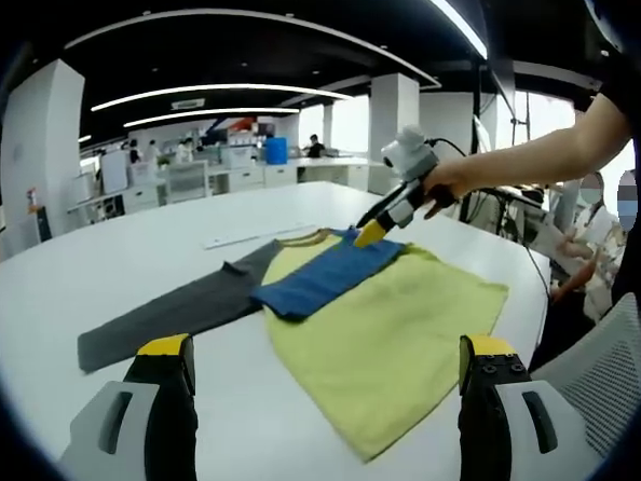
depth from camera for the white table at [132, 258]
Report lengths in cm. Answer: 41.0cm.
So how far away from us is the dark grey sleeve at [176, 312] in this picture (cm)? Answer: 27.2cm.
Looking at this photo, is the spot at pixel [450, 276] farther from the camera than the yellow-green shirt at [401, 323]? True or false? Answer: True.
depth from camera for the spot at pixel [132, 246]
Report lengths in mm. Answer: 470mm.
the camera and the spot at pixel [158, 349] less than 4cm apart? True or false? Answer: False.
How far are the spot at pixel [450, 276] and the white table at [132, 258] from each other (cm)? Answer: 69.1cm.
